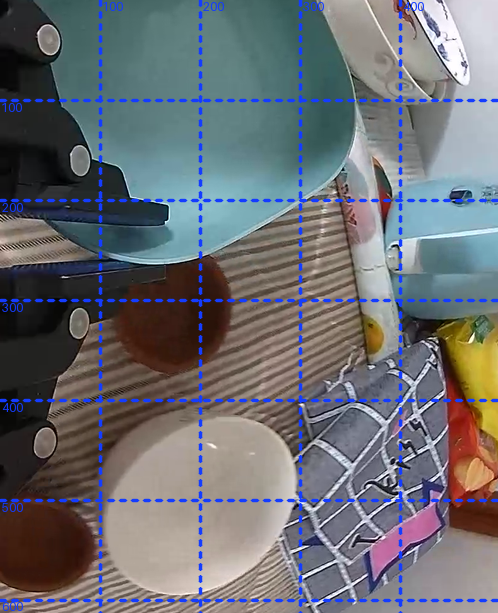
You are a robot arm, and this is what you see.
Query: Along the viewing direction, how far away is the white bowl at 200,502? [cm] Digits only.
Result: 23.8
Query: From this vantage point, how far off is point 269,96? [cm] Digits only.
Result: 15.2
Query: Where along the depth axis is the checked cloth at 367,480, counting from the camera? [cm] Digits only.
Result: 31.3
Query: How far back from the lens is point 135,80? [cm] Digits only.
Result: 13.0
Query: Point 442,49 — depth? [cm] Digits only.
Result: 34.1
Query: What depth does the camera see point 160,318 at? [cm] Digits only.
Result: 22.9
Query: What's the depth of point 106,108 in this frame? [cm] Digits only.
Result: 12.6
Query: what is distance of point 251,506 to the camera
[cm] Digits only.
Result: 23.7
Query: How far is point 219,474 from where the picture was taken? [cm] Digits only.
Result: 24.1
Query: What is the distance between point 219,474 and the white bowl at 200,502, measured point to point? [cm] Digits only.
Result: 2.6
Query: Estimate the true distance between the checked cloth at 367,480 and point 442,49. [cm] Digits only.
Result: 46.9
